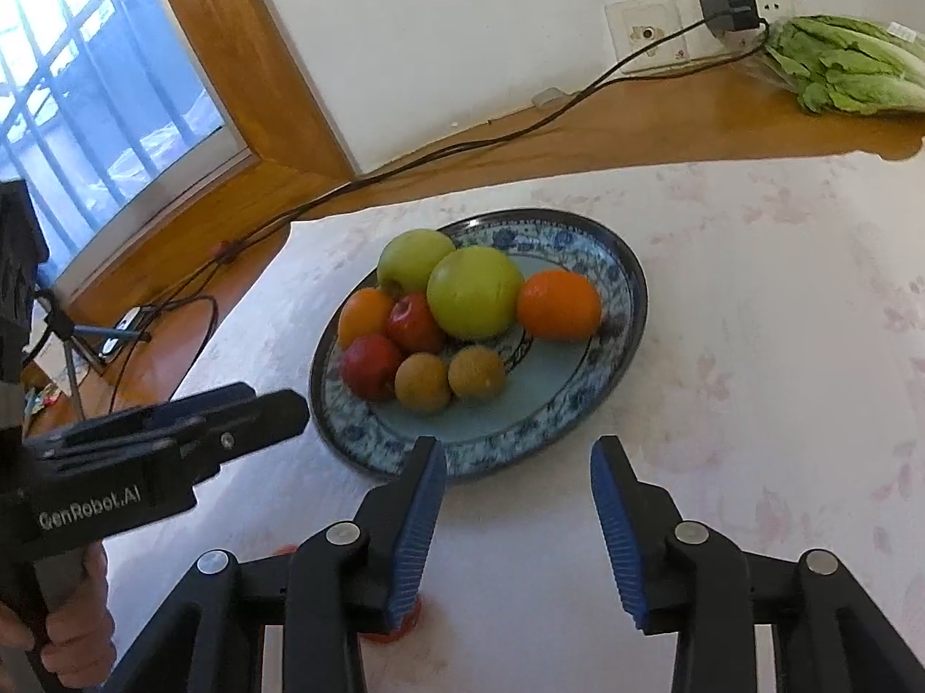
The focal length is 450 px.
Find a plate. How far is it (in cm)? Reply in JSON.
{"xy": [558, 384], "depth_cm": 19.0}
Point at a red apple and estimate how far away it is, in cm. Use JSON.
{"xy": [412, 325], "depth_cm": 20.9}
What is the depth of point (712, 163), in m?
0.281
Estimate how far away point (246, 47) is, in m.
0.339
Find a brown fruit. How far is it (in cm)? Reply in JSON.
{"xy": [420, 381], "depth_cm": 18.9}
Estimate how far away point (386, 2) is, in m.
0.361
